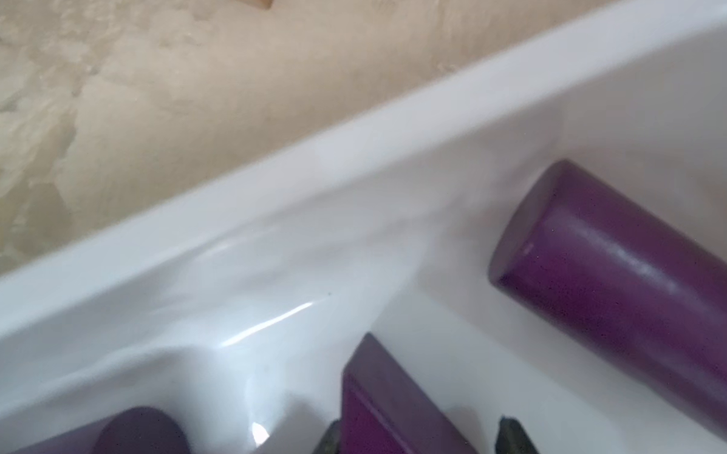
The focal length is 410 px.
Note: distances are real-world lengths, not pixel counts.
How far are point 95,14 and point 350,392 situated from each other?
11.9 cm

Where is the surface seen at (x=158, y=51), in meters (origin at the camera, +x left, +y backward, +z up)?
(0.055, -0.122, 0.045)

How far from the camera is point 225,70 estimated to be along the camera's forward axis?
0.118 metres

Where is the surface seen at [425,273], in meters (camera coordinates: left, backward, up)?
(-0.017, -0.108, -0.012)

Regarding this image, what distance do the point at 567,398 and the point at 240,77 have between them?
119 millimetres

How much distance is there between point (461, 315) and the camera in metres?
0.107

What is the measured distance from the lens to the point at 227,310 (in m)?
0.119

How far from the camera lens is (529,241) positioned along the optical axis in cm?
7.9

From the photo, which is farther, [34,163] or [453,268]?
[34,163]

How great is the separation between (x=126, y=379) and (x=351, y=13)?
0.368 ft

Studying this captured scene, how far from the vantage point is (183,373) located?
0.122m

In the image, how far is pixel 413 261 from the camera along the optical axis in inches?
4.29

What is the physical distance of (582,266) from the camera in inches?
2.99

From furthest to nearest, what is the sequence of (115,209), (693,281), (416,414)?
(115,209)
(416,414)
(693,281)

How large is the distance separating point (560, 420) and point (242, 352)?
87 mm

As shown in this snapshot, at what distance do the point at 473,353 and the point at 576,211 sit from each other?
1.85 inches

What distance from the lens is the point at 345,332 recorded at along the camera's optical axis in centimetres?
11.3

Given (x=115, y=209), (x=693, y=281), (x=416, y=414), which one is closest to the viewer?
(x=693, y=281)

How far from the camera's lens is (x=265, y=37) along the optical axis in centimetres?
11.6

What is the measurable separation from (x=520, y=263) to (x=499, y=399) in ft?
0.146

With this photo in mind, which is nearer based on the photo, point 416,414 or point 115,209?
point 416,414

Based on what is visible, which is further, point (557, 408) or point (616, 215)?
point (557, 408)

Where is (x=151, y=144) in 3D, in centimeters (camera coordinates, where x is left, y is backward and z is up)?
(5.7, -12.3, 2.1)
